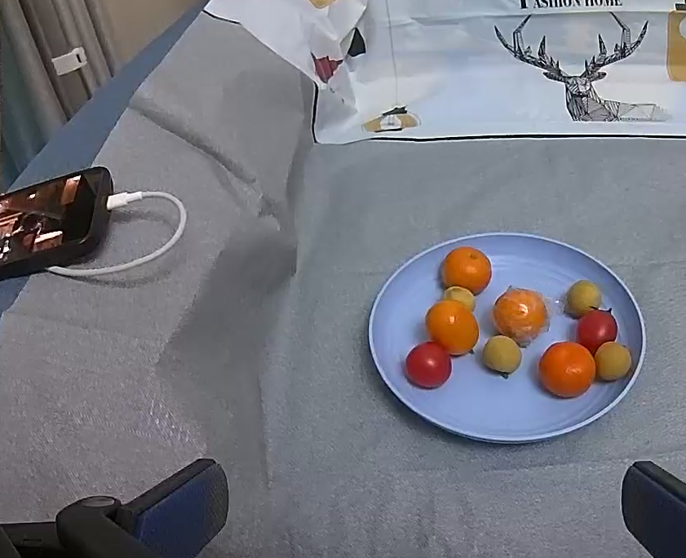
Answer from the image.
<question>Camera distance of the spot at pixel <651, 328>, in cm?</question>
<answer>41.4</answer>
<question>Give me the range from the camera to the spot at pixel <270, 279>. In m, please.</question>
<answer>0.469</answer>
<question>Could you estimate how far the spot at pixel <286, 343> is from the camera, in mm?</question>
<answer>466</answer>
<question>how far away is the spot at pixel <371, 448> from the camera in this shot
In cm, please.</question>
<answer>38.4</answer>
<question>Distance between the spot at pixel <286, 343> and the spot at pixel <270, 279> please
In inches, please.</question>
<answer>2.0</answer>
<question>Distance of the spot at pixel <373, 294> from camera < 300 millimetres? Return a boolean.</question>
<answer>false</answer>
